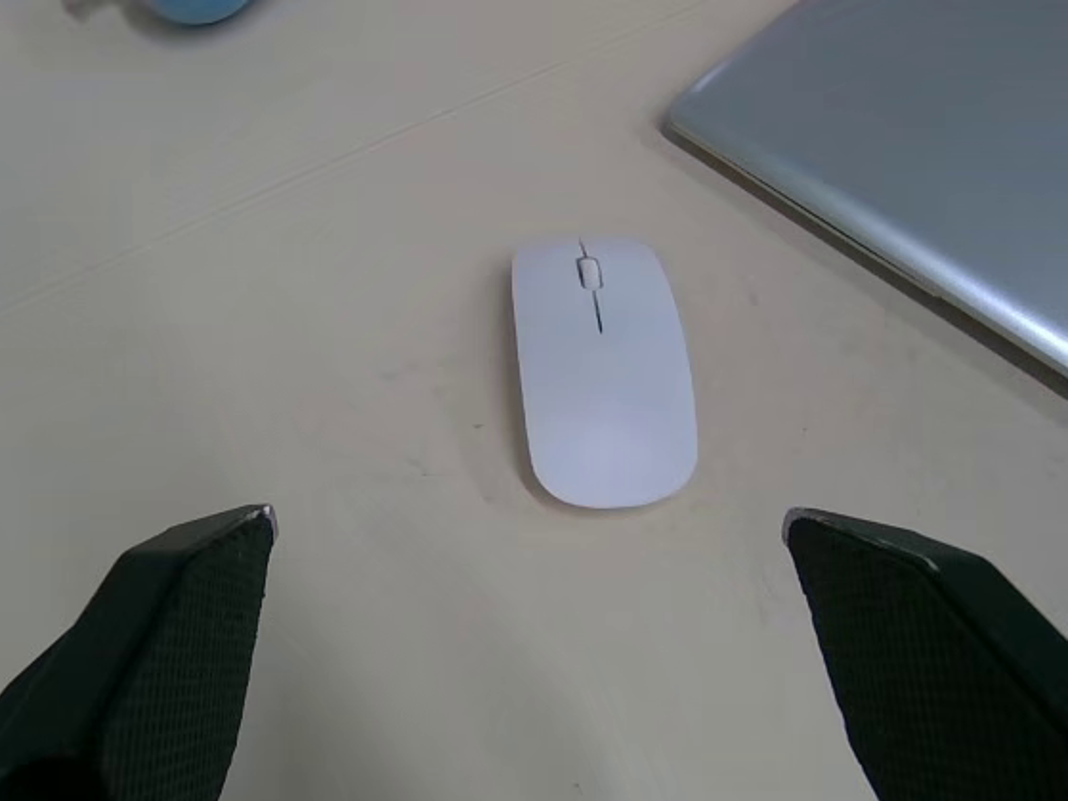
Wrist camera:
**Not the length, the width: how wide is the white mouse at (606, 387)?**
To fit around the white mouse at (606, 387), the fingers should spread 5.5 cm.

